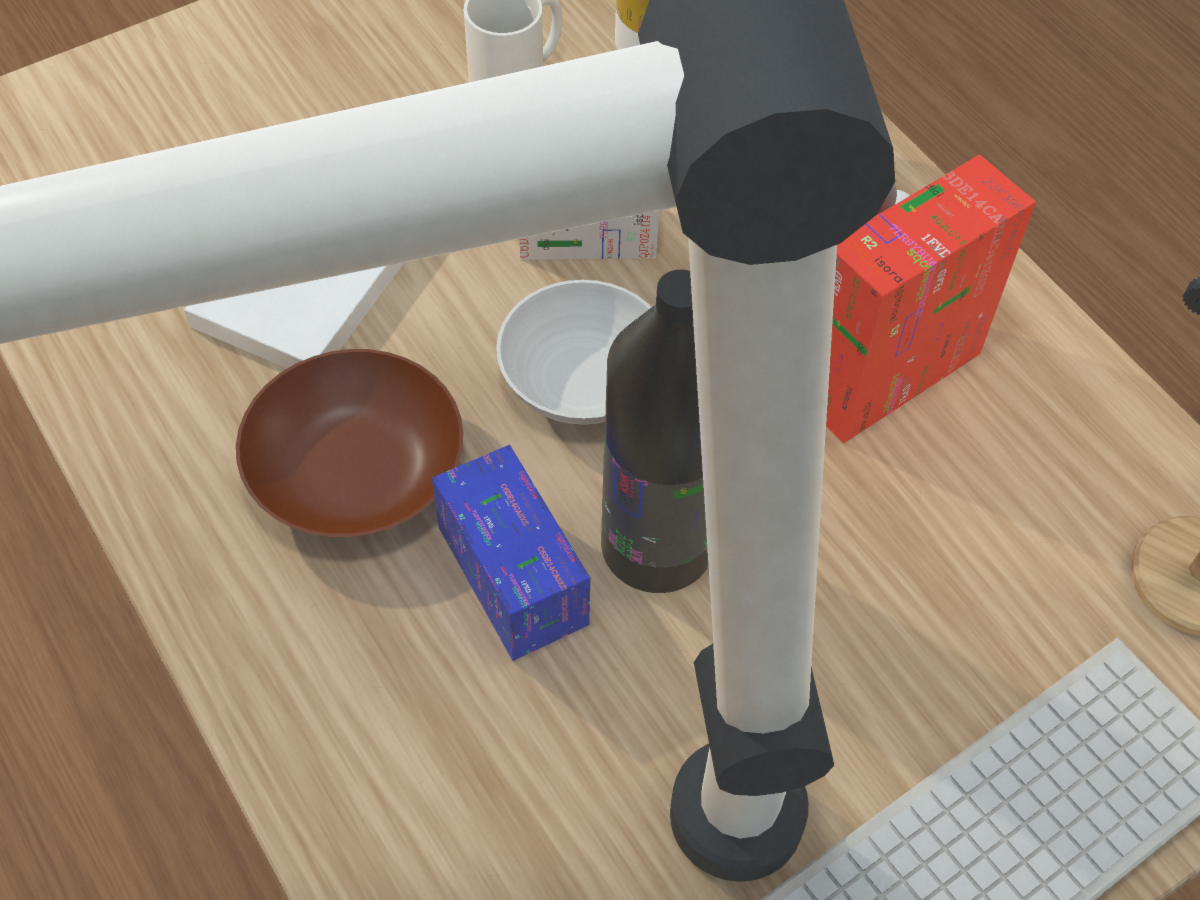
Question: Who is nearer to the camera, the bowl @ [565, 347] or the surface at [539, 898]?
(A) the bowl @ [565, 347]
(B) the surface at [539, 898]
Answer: (B) the surface at [539, 898]

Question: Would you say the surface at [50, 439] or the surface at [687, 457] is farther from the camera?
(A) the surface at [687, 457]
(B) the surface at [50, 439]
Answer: (B) the surface at [50, 439]

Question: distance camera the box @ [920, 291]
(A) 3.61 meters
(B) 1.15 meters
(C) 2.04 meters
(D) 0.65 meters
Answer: (B) 1.15 meters

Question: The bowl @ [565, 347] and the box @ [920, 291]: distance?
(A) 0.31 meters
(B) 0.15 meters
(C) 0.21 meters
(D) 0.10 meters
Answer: (A) 0.31 meters

